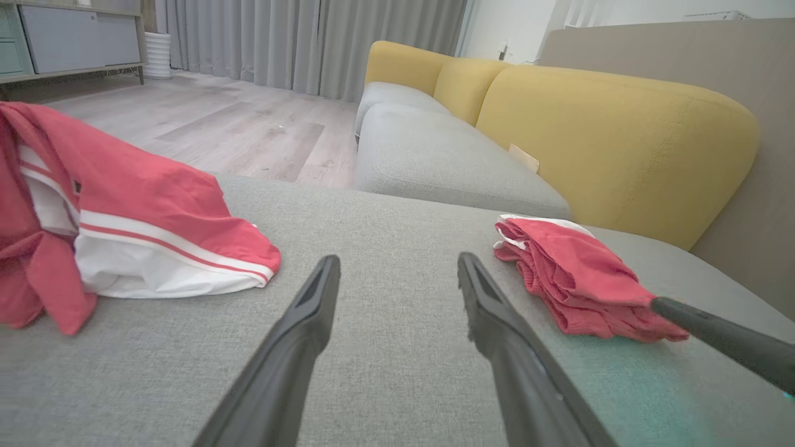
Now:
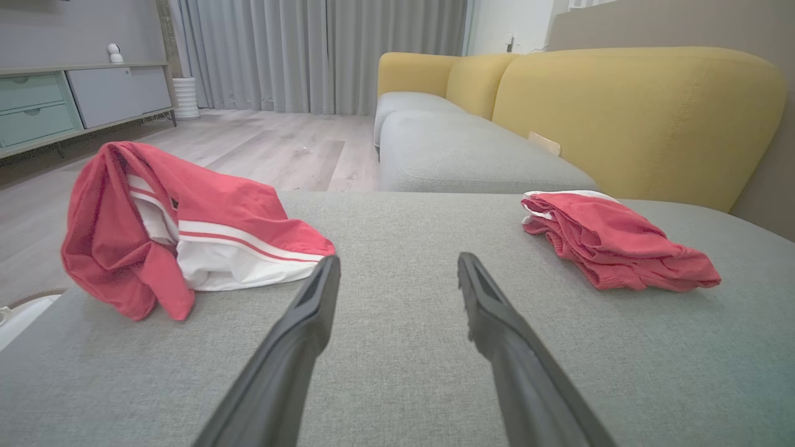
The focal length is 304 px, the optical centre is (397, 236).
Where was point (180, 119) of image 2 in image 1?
[148, 77]
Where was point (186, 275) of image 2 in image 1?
[85, 278]
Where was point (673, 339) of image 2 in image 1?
[636, 398]
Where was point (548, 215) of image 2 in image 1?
[521, 244]
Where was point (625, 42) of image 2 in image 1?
[614, 68]
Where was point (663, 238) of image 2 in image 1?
[635, 282]
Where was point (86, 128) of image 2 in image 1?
[37, 73]
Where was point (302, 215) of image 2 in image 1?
[251, 209]
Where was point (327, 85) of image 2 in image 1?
[313, 64]
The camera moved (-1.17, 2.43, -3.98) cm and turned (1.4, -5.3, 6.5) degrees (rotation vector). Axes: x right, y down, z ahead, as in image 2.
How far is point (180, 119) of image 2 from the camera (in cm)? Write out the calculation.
Same point in image 1: (148, 77)
Lens distortion: too large to triangulate
Estimated depth ≈ 286.1 cm
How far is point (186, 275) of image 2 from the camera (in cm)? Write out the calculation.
Same point in image 1: (85, 278)
Lens distortion: too large to triangulate
Estimated depth ≈ 26.4 cm
